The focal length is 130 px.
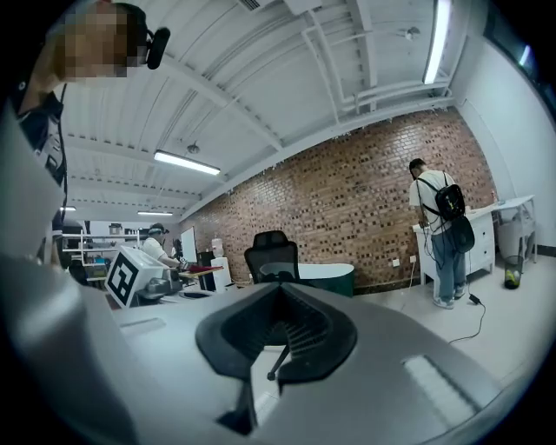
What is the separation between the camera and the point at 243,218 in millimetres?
2711

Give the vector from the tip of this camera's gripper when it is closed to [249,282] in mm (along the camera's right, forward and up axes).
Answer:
(-677, 2482, -1297)

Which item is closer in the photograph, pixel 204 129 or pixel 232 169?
pixel 204 129

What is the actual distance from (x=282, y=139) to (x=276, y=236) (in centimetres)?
199.2

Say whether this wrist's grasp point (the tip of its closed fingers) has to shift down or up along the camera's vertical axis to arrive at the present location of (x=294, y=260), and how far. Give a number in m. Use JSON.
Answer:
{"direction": "down", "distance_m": 0.349}

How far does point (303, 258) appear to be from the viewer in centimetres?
202.5

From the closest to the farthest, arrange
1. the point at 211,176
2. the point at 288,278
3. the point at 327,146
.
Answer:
the point at 288,278 → the point at 327,146 → the point at 211,176

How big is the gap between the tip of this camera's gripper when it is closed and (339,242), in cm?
187.5

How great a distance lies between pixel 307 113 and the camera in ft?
5.71

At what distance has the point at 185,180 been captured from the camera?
277.4cm

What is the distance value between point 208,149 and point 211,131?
0.44m

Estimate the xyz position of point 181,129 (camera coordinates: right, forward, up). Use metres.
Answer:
(-1.519, 1.451, 1.354)

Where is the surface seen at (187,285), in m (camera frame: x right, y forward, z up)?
(-2.939, 3.287, -2.076)

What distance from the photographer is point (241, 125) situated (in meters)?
1.77

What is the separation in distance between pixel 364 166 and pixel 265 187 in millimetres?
1714

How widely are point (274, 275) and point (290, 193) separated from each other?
1436mm

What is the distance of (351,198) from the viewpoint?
1.70m

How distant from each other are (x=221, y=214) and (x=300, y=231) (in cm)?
213.0

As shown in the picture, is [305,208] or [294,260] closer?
[294,260]

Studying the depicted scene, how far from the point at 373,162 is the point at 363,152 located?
0.20m

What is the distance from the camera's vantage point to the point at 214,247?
8.922ft

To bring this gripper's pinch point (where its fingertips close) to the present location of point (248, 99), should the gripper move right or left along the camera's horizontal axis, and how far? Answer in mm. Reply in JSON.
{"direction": "left", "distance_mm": 442}

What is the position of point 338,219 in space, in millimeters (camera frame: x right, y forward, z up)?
(808, 1784, -10)

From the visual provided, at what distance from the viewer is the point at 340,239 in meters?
1.75

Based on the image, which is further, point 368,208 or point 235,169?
point 235,169

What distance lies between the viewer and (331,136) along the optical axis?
1827 mm

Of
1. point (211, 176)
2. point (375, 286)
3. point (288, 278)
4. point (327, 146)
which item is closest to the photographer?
point (288, 278)
